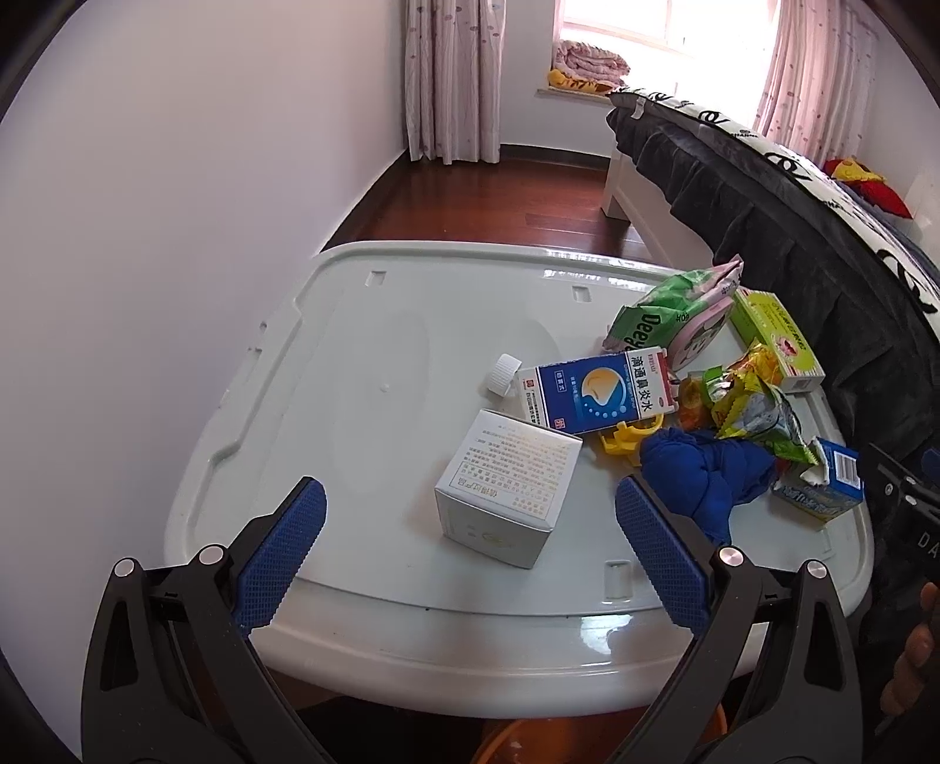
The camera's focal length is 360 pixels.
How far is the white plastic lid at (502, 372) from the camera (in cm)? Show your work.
Physical span ≈ 3.2 cm
Opposite edges: (493, 392), (511, 356)
Apparent span = sqrt((511 - 493)^2 + (392 - 356)^2) = 40 px
Distance = focal length * physical span / apparent span = 360 * 3.2 / 40 = 28.8 cm
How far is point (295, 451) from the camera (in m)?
0.25
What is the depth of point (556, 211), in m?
1.31
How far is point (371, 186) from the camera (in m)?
1.22
